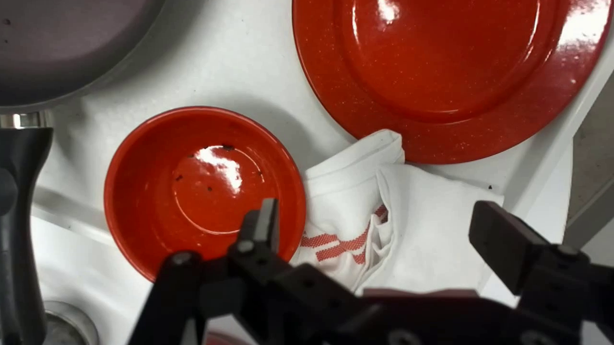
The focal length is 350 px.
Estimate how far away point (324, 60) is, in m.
0.299
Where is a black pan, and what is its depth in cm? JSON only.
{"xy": [67, 37], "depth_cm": 31.0}
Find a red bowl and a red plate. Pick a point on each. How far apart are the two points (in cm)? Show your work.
Red bowl: at (201, 163), depth ≈ 33.0 cm
Red plate: at (453, 72), depth ≈ 31.3 cm
Gap in the image plane ≈ 24.2 cm
Depth gap = 33.0 - 31.3 = 1.7 cm
Straight-line distance = √(gap in the image plane² + depth gap²) = √(24.2² + 1.7²) = 24.3 cm
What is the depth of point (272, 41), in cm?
31.3
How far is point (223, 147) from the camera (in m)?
0.327
